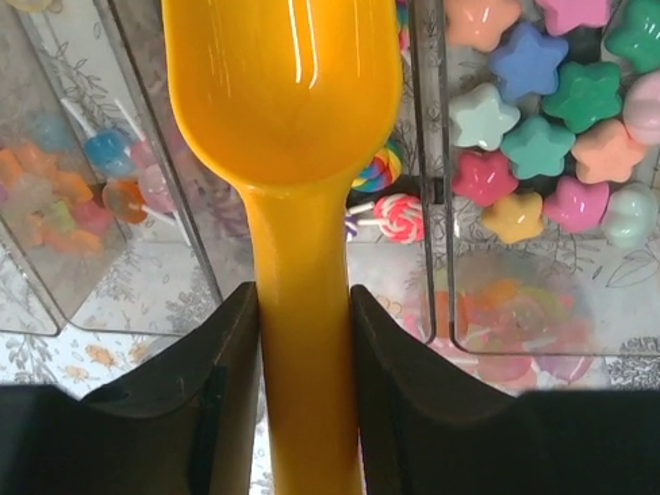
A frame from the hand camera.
Please estimate how far the scoop near column 286, row 60 lies from the point at column 544, row 250. No need to be exact. Say it as you would aloud.
Fourteen centimetres
I'm trying to figure out if the point at column 645, row 187 or the scoop near column 286, row 60 is closer to the camera. Which?
The scoop near column 286, row 60
Is the point at column 544, row 250 or is the point at column 388, row 110 the farther one from the camera?
The point at column 544, row 250
Which is at a greater distance from the camera, the point at column 187, row 162 or the point at column 217, row 455?
The point at column 187, row 162
Depth estimate for the point at column 210, row 449, please. No need to be exact. Say it as you would aloud.
Seven centimetres
i need the depth for the point at column 501, row 327
No need to be exact. Say it as you would aloud.
Twenty-two centimetres
Roughly how far is the point at column 187, row 162 from the point at column 217, row 455 in the actual scene? No need to be exact. Say it as you would aloud.
Seventeen centimetres
